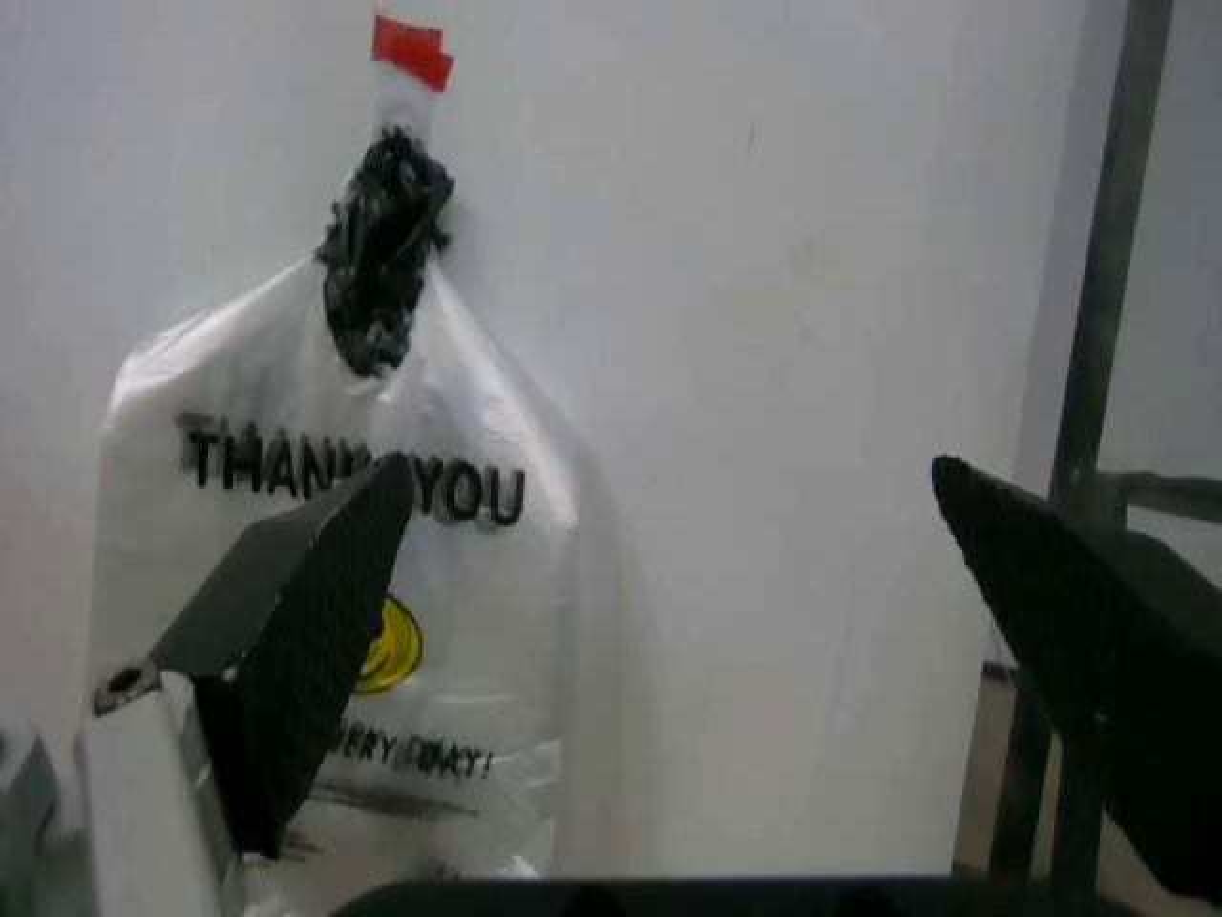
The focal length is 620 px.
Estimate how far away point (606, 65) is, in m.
0.465
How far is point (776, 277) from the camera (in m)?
0.476
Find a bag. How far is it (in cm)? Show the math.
Pixel: (277, 390)
Opposite edges: (101, 450), (572, 476)
Apparent span = √((572 - 101)² + (476 - 450)²) = 472 px
Actual span ≈ 32.4 cm
Depth = focal length · actual span / apparent span = 620 · 32.4 / 472 = 42.6 cm
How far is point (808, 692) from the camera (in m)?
0.487
